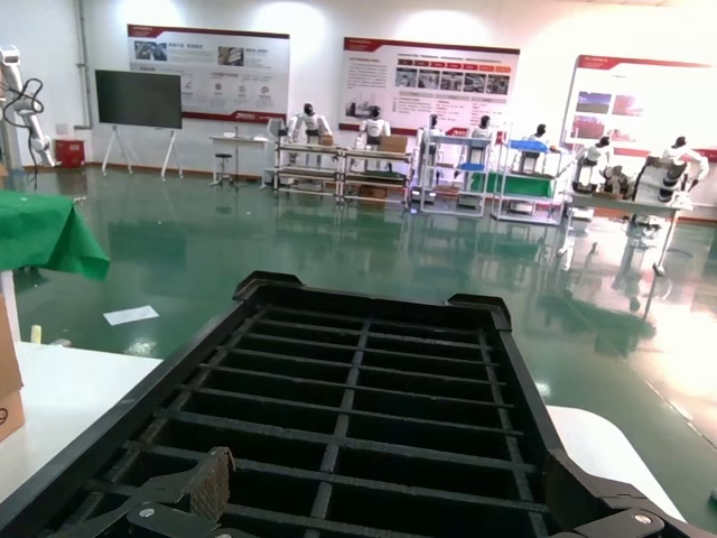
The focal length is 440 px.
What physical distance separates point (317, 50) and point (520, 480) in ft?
22.352

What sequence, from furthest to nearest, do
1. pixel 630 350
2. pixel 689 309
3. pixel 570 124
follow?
pixel 570 124 → pixel 689 309 → pixel 630 350

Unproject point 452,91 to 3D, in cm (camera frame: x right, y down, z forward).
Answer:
(128.3, -254.0, 615.4)

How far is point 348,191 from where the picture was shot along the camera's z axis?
6298 millimetres

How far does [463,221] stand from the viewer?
5814 millimetres

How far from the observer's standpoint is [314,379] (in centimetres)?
44.5

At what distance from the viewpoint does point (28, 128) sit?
269.5 centimetres

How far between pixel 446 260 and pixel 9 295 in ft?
10.243

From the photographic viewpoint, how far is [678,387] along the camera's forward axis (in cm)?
227.2

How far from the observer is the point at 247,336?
49.5 cm

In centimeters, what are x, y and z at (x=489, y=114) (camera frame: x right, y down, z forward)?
(180.3, -221.0, 615.5)

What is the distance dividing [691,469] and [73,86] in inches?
318.87

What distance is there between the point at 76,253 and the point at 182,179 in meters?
5.560

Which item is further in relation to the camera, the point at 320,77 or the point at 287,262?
the point at 320,77

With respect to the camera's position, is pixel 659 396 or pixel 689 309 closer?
pixel 659 396

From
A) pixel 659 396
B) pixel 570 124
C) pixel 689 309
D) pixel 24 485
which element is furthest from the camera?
pixel 570 124

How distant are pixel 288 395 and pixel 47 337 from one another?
2.216 metres

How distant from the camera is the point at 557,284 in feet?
12.062

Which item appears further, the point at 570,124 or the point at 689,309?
the point at 570,124

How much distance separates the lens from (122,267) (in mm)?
3127

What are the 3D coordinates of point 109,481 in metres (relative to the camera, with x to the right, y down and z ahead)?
(-0.168, 0.140, 0.291)

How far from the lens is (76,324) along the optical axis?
225.1 cm

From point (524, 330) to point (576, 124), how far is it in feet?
14.314
